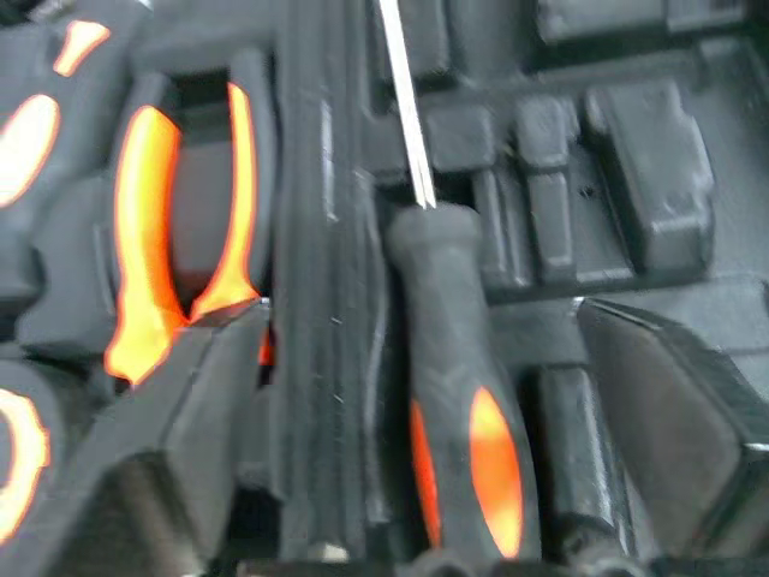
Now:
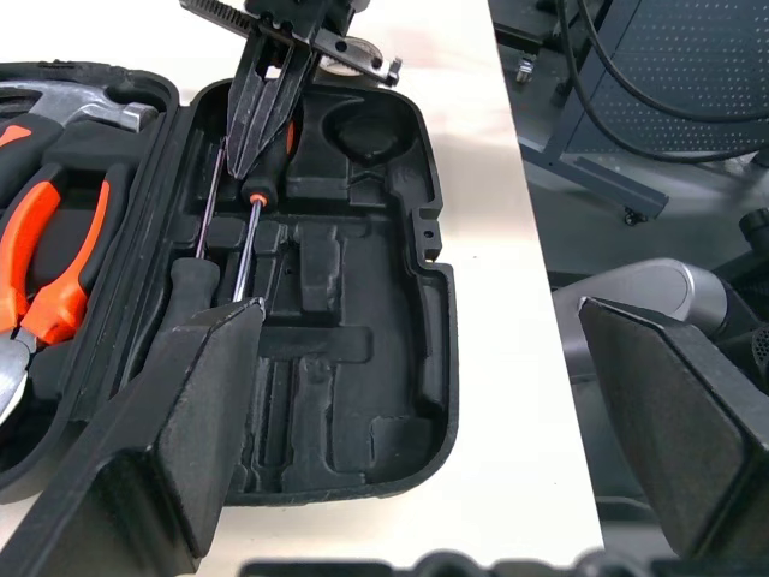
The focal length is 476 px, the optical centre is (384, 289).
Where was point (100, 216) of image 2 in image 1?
[245, 153]
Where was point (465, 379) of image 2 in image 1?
out of view
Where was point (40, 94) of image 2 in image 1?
out of view
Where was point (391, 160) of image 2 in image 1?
out of view
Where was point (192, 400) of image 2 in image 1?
on the gripper
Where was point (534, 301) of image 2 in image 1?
out of view
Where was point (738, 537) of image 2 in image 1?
on the gripper
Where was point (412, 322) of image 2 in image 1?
out of view
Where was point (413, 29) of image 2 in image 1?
out of view
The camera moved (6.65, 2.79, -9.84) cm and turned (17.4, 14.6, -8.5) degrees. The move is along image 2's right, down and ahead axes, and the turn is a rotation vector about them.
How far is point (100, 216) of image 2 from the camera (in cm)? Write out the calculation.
In image 1: (245, 153)
Lens distortion: small
With the camera's turn undone = (245, 153) rotated by (-17.4, -14.6, 8.5) degrees = (123, 265)
Shift in y = 265 - 216 = 49 px
Pixels from centre = 265 - 289 = -24 px
Depth = (focal length · move down - pixels from centre · move ahead) / shift = (476 · 2.79 - (-24) · (-9.84)) / 49 = (1328.04 - 236.16) / 49 = 1091.88 / 49 = 22.3 cm
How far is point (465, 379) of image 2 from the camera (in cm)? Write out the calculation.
In image 1: out of view, so can't triangulate
Depth by eye ≈ 22.0 cm
